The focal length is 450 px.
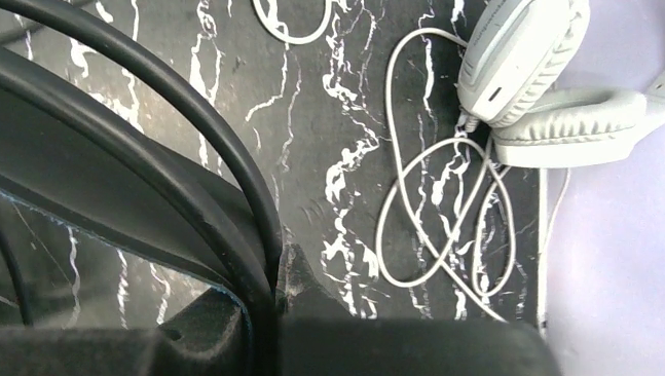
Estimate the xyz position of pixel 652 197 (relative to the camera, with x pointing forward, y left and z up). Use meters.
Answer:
(0.438, -0.298, -0.010)

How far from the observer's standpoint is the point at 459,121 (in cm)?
40.8

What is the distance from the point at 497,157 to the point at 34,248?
38.6cm

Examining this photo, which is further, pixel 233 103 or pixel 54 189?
pixel 233 103

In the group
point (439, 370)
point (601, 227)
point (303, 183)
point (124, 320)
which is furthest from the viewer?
point (601, 227)

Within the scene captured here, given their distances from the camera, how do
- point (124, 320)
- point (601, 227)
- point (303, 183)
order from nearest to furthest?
point (124, 320)
point (303, 183)
point (601, 227)

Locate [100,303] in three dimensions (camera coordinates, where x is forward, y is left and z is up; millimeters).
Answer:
(259, 142, -71)

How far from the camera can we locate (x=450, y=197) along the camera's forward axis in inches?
16.06

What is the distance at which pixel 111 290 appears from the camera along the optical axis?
0.859ft

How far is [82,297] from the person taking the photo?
25.3 cm

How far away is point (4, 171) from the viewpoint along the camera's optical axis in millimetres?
84

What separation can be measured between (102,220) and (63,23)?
41mm

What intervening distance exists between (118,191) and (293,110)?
237 mm

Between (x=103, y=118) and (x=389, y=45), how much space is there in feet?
1.012

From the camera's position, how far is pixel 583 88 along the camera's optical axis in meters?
0.397

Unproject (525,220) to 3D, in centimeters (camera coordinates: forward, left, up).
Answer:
(46.4, -19.4, -3.3)

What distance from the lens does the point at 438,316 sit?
41.0 centimetres

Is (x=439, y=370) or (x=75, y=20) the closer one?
(x=439, y=370)

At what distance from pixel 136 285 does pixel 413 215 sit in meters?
0.219

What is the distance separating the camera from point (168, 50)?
272mm

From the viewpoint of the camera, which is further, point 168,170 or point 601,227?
point 601,227

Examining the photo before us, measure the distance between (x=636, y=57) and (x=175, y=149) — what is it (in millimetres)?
419

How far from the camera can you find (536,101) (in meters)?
0.351
